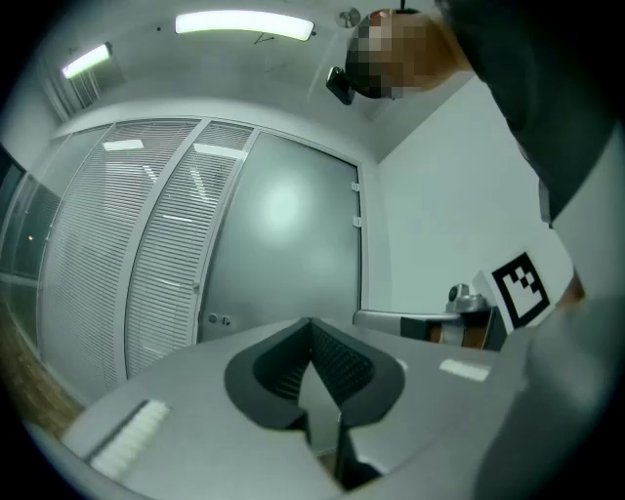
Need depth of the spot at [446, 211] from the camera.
64.9 cm

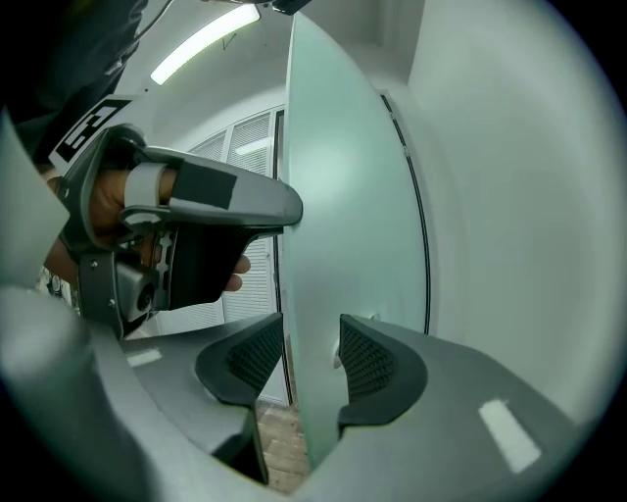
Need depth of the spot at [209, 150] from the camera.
107.3 cm

